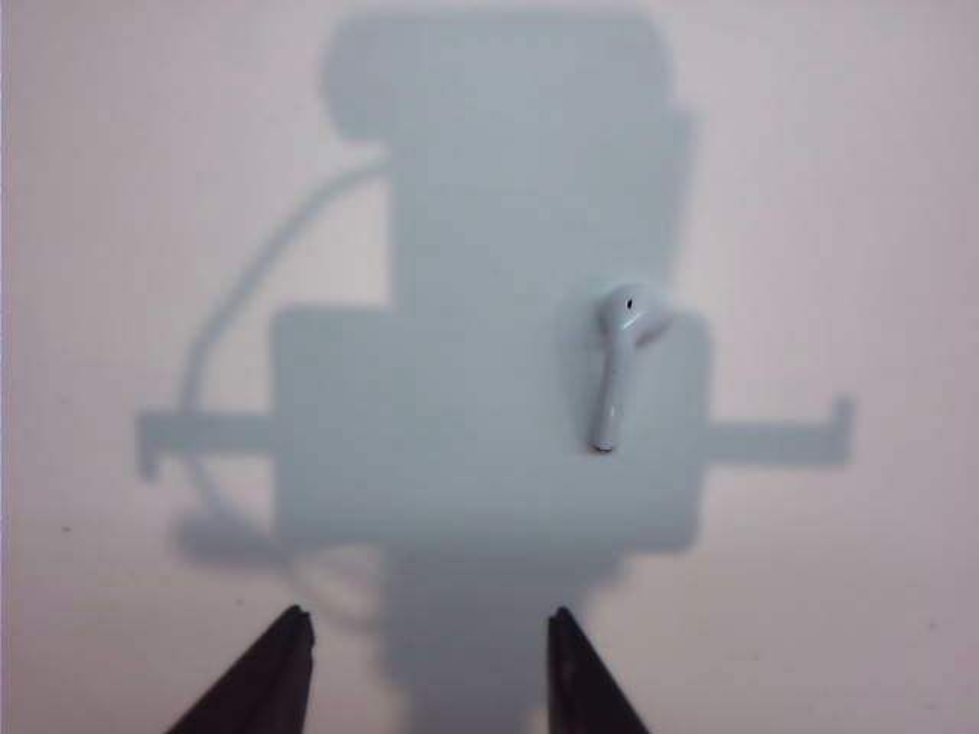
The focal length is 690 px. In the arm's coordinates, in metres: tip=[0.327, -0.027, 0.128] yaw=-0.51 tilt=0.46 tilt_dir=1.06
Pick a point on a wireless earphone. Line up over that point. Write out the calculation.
Wireless earphone: pixel (634, 317)
Going straight down, the gripper lands at: (470, 469)
Error right in the image ≈ 0.042 m
Error up in the image ≈ 0.042 m
Image right, in the arm's axes = (cos(yaw), sin(yaw)) = (cos(-0.51), sin(-0.51)) = (0.873, -0.488)
Image up, in the arm's axes = (-sin(yaw), cos(yaw)) = (0.488, 0.873)
Move = error right · image right + error up · image up = 0.042 · (0.873, -0.488) + 0.042 · (0.488, 0.873) = (0.057, 0.016) m
Goal = tip + move = (0.327, -0.027) + (0.057, 0.016) = (0.384, -0.011) m
Length of the move = √(0.057² + 0.016²) = 0.059 m
Lined up before the move (within 0.02 m)? 0.059 ≥ 0.02, so no
